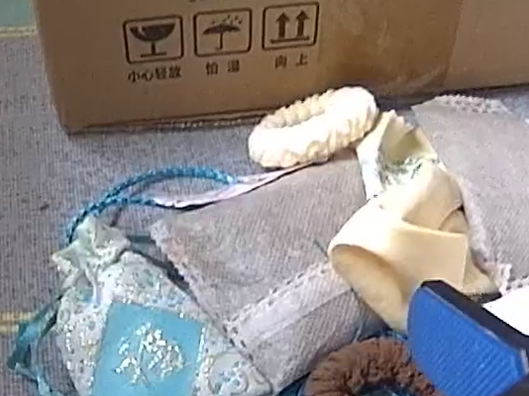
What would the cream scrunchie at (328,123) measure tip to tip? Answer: 4.8 cm
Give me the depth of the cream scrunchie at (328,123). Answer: 24.6 cm
